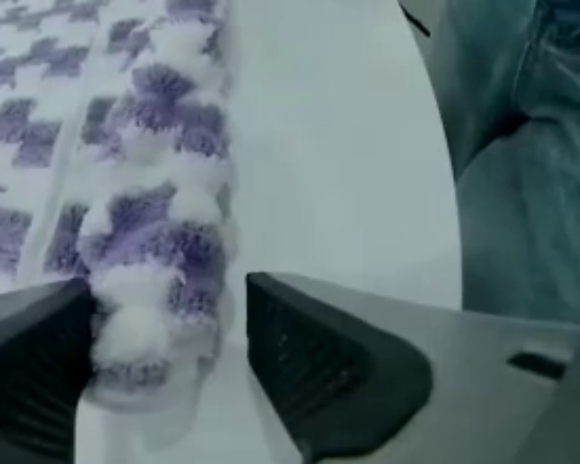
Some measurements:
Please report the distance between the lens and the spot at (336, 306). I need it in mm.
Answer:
85 mm.
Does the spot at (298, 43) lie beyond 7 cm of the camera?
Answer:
Yes.
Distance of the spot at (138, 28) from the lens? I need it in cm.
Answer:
14.2 cm.
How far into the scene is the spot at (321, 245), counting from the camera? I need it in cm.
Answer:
13.5 cm.
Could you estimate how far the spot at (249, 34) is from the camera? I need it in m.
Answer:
0.164 m.
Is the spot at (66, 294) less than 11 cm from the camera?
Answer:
Yes.
